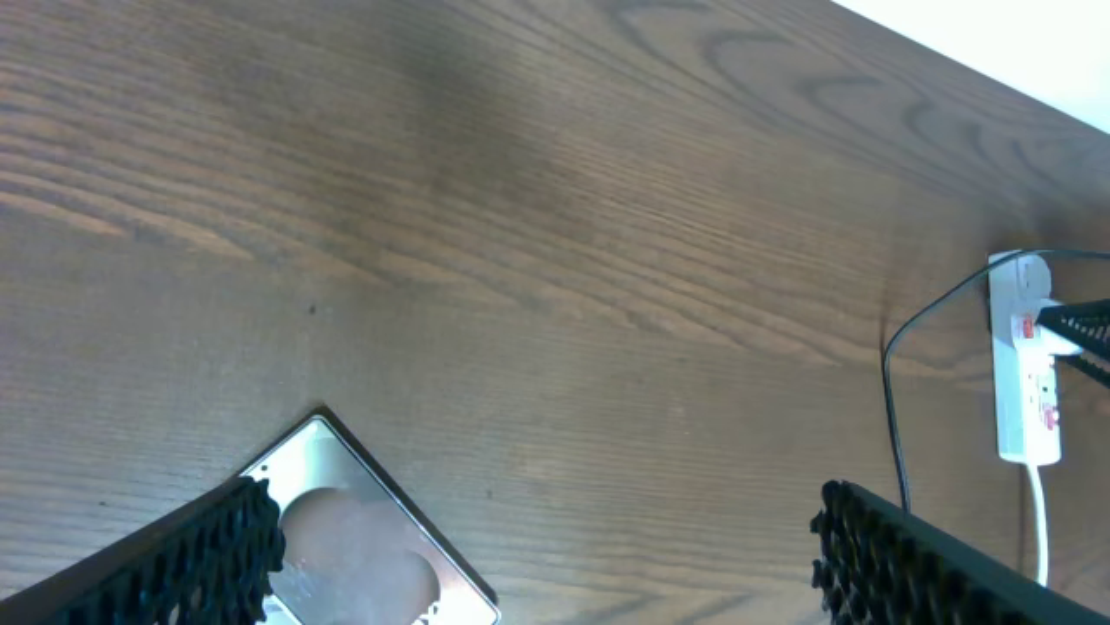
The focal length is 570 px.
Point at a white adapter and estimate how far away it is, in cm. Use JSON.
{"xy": [1027, 346], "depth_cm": 53.4}
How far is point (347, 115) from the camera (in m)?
0.35
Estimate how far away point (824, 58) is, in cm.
53.3
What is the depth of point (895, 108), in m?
0.56
